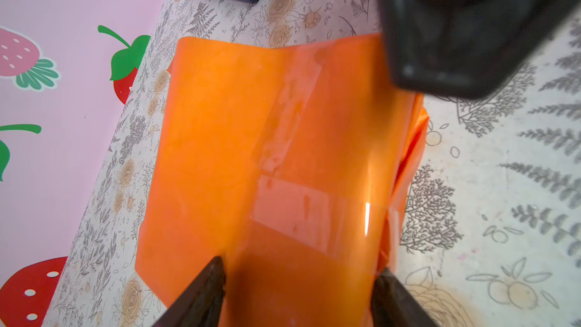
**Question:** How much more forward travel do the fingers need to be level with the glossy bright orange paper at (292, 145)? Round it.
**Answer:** Approx. 2 centimetres

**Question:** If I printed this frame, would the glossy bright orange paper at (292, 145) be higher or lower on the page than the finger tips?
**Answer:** Higher

